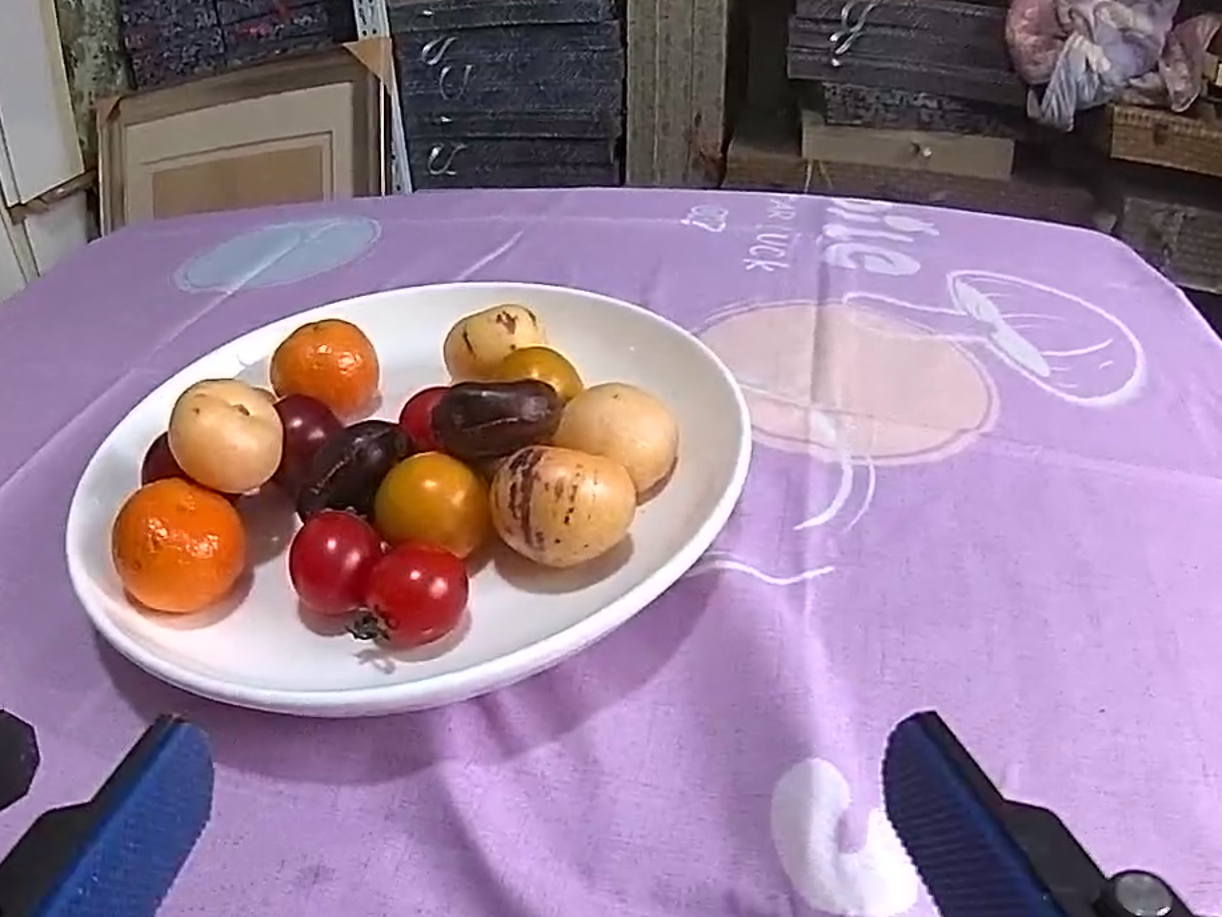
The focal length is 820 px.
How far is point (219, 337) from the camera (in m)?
0.47
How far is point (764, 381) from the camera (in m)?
0.37
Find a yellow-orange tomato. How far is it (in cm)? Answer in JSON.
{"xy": [436, 503], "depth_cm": 25.8}
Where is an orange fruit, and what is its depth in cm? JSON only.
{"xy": [176, 533], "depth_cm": 24.7}
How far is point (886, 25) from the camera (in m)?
1.02
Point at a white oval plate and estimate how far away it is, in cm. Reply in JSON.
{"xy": [251, 653], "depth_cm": 24.9}
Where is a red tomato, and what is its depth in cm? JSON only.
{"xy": [332, 557], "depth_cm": 24.8}
